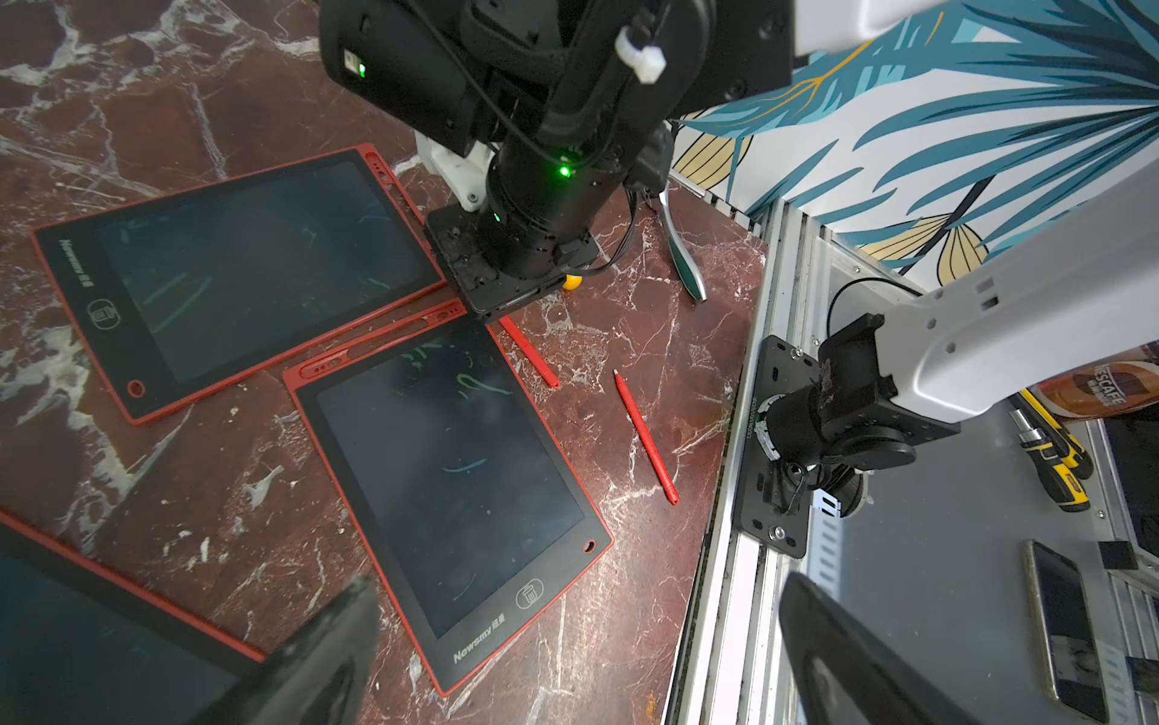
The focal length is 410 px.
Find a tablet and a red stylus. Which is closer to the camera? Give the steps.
Tablet: pixel (203, 280), depth ≈ 28.2 cm
Red stylus: pixel (622, 383), depth ≈ 36.5 cm
Depths: 28.2 < 36.5
Closer: tablet
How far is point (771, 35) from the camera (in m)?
0.111
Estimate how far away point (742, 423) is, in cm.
39.4
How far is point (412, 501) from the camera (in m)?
0.277
